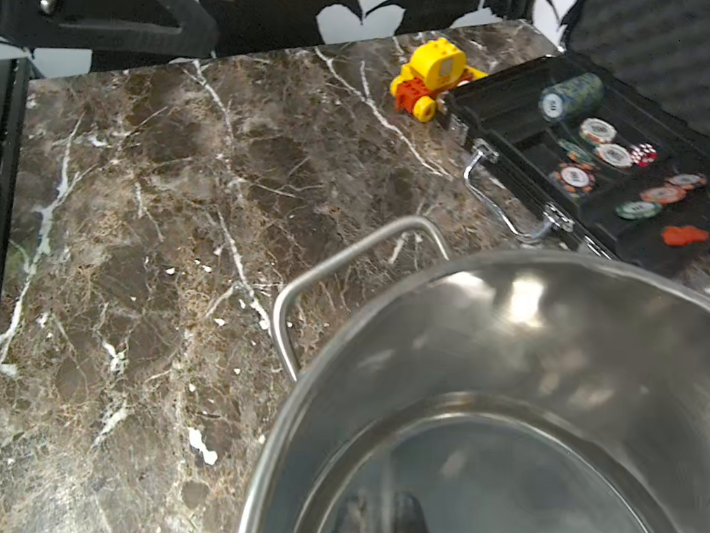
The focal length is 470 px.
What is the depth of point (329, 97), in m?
0.590
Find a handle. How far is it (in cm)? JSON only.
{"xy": [555, 221], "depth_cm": 44.6}
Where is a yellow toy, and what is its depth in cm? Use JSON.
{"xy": [437, 68], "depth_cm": 54.7}
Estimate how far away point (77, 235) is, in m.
0.431
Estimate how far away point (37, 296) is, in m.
0.391
